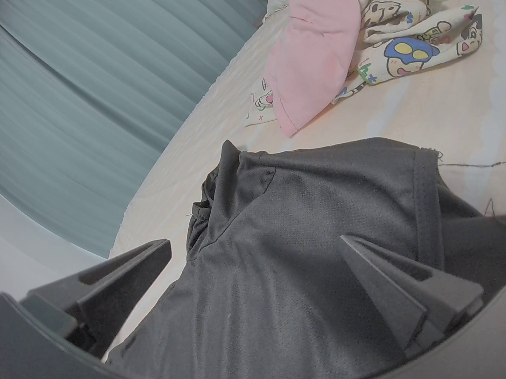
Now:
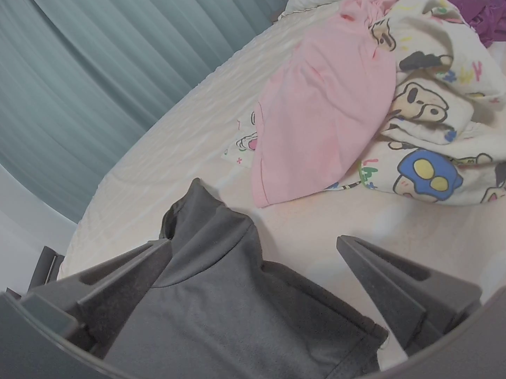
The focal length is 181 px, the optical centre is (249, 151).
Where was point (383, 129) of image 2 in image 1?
[364, 38]
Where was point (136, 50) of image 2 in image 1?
[138, 79]
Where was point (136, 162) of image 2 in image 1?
[159, 176]
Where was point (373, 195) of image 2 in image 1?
[377, 87]
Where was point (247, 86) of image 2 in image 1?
[250, 75]
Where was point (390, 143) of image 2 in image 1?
[373, 45]
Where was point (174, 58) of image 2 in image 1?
[175, 80]
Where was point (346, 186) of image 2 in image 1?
[354, 90]
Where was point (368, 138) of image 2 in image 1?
[353, 41]
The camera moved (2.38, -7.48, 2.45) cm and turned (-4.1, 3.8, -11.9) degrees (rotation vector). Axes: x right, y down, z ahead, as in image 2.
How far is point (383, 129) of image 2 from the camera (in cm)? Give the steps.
Same point in image 1: (364, 38)
Lens distortion: too large to triangulate
Depth ≈ 10.7 cm
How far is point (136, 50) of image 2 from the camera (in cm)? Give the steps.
Same point in image 1: (138, 79)
Lens distortion: too large to triangulate
Depth ≈ 104.0 cm
